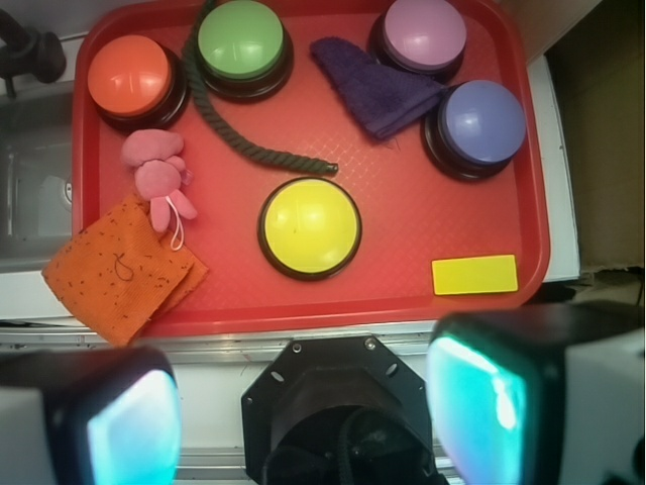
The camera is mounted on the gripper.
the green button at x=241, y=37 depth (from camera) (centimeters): 26.3
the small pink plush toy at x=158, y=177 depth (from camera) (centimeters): 25.5
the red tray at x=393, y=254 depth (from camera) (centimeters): 29.0
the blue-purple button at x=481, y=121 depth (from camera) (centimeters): 26.6
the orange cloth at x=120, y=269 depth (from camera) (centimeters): 25.1
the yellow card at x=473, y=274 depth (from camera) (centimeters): 28.2
